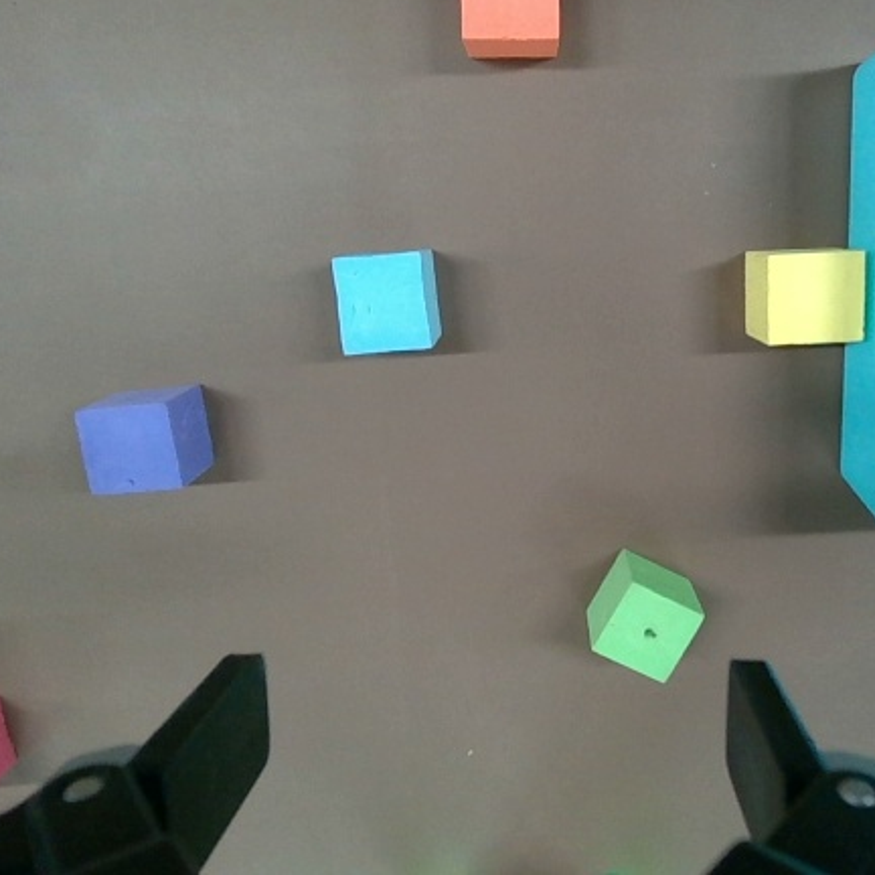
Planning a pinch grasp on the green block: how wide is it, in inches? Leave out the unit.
3.1
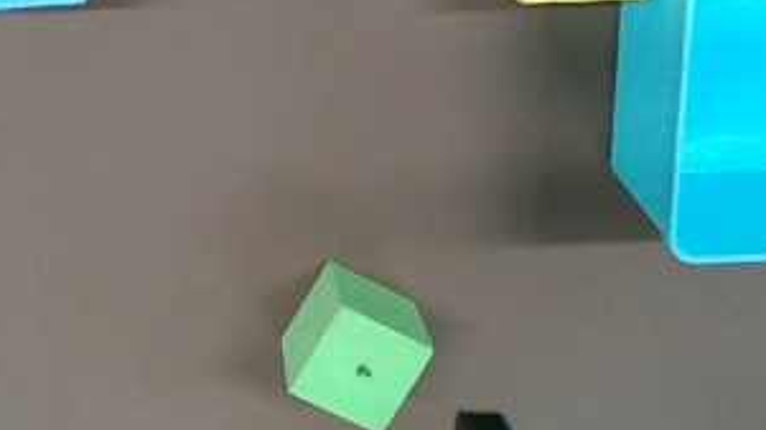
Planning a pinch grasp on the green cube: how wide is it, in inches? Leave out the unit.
3.2
